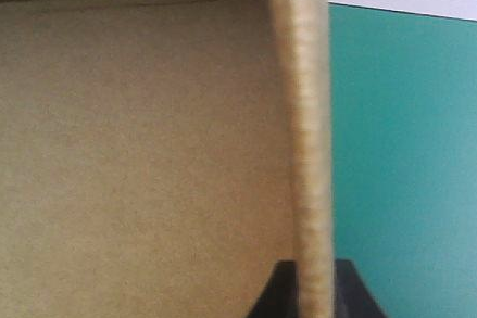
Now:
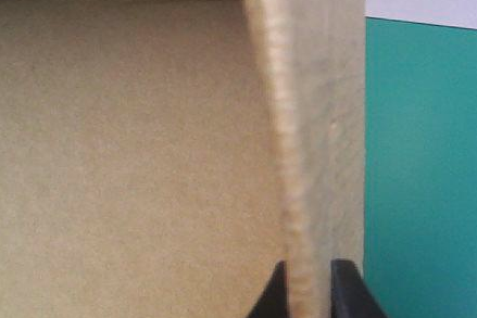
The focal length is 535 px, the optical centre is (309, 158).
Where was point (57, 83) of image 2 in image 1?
out of view
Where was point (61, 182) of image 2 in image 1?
out of view
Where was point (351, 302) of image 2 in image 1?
on the gripper
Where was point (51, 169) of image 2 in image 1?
out of view
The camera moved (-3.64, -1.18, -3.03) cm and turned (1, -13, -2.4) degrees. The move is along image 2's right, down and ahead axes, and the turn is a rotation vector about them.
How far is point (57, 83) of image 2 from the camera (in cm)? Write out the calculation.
Match in image 1: out of view, so can't triangulate
Depth ≈ 21.9 cm
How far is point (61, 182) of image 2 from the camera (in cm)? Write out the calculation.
Match in image 1: out of view, so can't triangulate
Depth ≈ 22.3 cm
